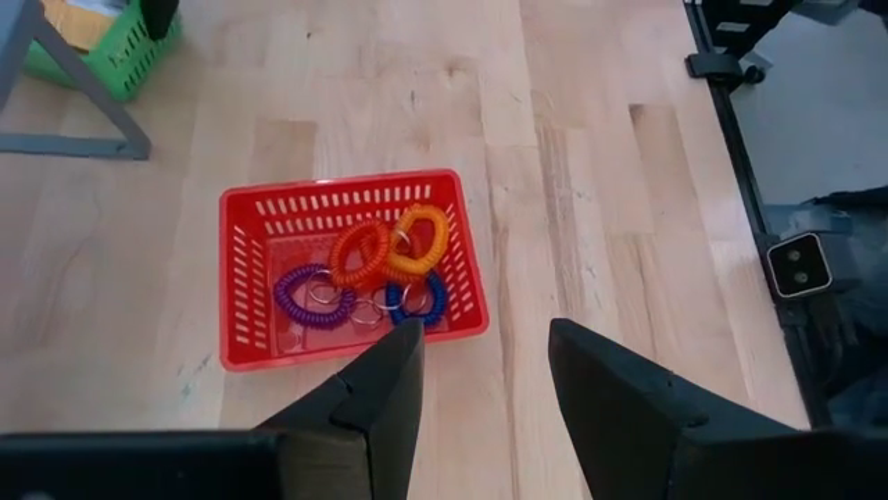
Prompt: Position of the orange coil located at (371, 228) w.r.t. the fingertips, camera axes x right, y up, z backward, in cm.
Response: [-6.5, 3.8, -21.2]

